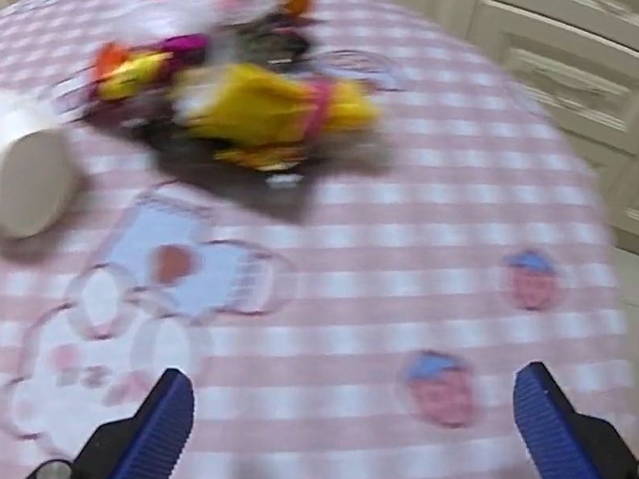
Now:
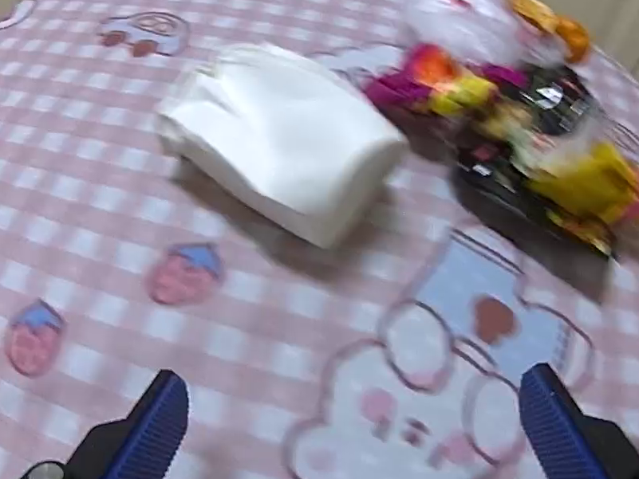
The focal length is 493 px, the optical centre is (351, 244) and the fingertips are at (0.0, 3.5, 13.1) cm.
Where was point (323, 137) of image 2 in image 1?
out of view
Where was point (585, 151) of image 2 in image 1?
[227, 81]
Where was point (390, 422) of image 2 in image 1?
[76, 370]
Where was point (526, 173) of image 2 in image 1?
[183, 122]
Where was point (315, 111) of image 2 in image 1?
out of view
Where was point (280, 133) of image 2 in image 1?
out of view
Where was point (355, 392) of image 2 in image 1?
[49, 350]
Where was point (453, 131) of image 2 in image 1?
[146, 108]
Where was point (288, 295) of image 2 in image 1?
[7, 282]
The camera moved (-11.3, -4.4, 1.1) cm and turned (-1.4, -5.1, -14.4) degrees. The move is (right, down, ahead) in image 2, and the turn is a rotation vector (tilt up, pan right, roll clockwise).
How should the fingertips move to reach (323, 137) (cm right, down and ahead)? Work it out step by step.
Same point in image 1: out of view, so can't triangulate
Estimated depth ≈ 16.6 cm
Right of the camera = (x − centre x) × depth ÷ focal length = (323 − 351) × 16.6 ÷ 493 = -0.9 cm
Down from the camera = (y − centre y) × depth ÷ focal length = (137 − 244) × 16.6 ÷ 493 = -3.6 cm
Offset = (right, down, depth) − fingertips = (-0.9, -3.6, 16.6) − (0.0, 3.5, 13.1) = (-0.9, -7.1, 3.5) cm
Is that point where the fingertips would close? no
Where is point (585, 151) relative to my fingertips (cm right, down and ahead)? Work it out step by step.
Same point in image 1: (227, 81)
Lens distortion: too large to triangulate
Estimated depth ≈ 18.3 cm
Right of the camera ≈ 9.6 cm
Down from the camera ≈ -3.8 cm
Offset = (right, down, depth) − fingertips = (9.6, -3.8, 18.3) − (0.0, 3.5, 13.1) = (9.6, -7.3, 5.2) cm
Is that point where the fingertips would close? no
